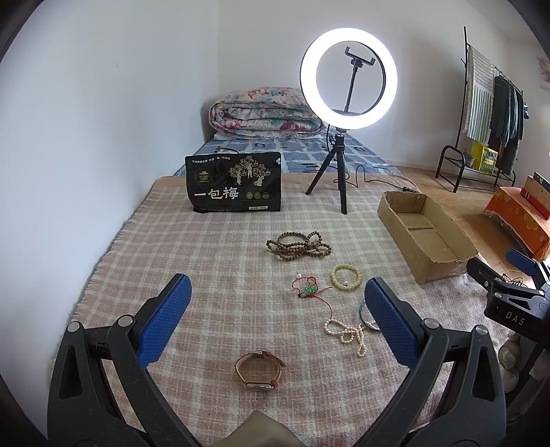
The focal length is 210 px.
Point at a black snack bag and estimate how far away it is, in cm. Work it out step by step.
Location: (234, 182)
Endpoints: (185, 183), (281, 181)
Apparent span = √((281 - 185)² + (183 - 181)²) = 96 px
Real span ≈ 23.5 cm
Distance = focal length · real span / apparent span = 210 · 23.5 / 96 = 51.4 cm
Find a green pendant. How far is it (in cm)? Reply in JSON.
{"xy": [308, 291], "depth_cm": 32.9}
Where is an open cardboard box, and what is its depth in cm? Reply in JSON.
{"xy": [426, 234], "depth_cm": 43.8}
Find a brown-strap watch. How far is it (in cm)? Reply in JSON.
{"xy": [260, 370], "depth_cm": 22.4}
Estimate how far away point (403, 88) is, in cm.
141.6
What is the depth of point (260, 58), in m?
1.334
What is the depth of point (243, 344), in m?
0.256
